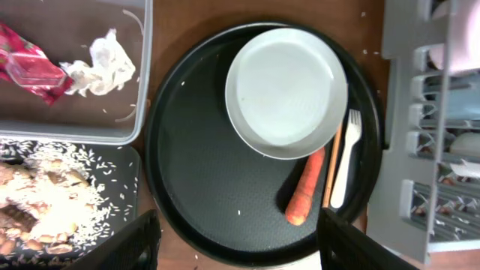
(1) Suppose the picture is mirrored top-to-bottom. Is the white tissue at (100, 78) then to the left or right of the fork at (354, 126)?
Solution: Left.
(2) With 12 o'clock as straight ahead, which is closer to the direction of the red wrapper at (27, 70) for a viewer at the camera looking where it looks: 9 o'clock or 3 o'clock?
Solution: 9 o'clock.
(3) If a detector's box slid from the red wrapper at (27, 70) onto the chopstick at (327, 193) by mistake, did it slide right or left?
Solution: Right.
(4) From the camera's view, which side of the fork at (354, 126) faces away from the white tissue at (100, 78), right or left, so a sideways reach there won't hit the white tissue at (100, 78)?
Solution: Right.
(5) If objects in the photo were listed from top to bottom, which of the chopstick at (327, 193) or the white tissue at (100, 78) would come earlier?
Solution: The white tissue.
